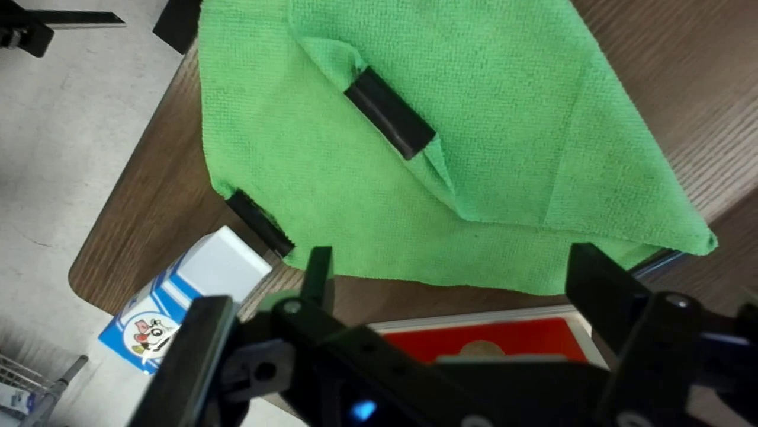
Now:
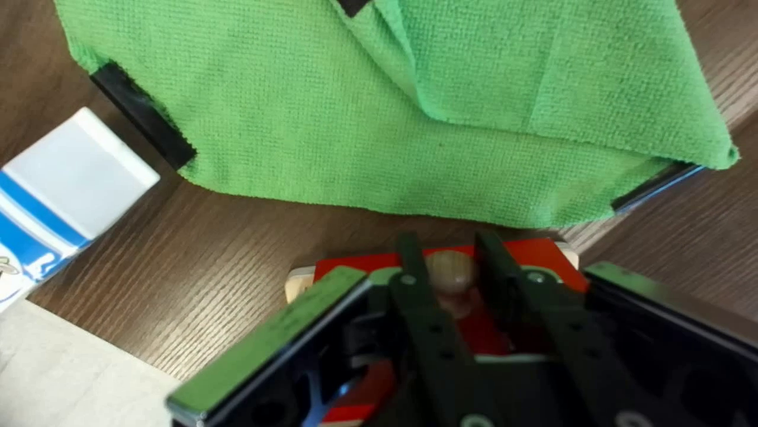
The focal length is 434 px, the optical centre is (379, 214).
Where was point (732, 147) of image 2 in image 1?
[711, 237]
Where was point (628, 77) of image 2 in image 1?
[620, 188]
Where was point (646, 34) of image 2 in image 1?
[632, 160]
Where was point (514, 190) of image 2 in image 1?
[535, 267]
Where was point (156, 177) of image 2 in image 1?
[269, 268]
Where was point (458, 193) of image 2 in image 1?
[491, 270]
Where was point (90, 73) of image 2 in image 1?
[225, 199]
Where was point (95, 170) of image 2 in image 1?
[231, 268]
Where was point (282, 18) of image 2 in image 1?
[357, 157]
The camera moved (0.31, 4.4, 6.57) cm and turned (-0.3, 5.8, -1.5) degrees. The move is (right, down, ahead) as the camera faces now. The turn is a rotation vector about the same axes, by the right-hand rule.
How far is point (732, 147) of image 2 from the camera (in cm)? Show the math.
Match in image 1: (711, 237)
Lens distortion: small
Corrected for the turn = (711, 237) rotated by (0.3, -5.8, 1.5) degrees = (645, 241)
Shift in y = 241 - 147 = 94 px
Pixels from centre = 241 - 214 = 27 px
Depth = (focal length * move down - pixels from centre * move ahead) / shift = (434 * 4.4 - 27 * 6.57) / 94 = (1909.6 - 177.39) / 94 = 1732.21 / 94 = 18.4 cm
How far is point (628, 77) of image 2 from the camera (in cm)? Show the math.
Match in image 1: (620, 188)
Lens distortion: small
Corrected for the turn = (620, 188) rotated by (0.3, -5.8, 1.5) degrees = (566, 192)
Shift in y = 192 - 77 = 115 px
Pixels from centre = 192 - 214 = -22 px
Depth = (focal length * move down - pixels from centre * move ahead) / shift = (434 * 4.4 - (-22) * 6.57) / 115 = (1909.6 - (-144.54)) / 115 = 2054.14 / 115 = 17.9 cm
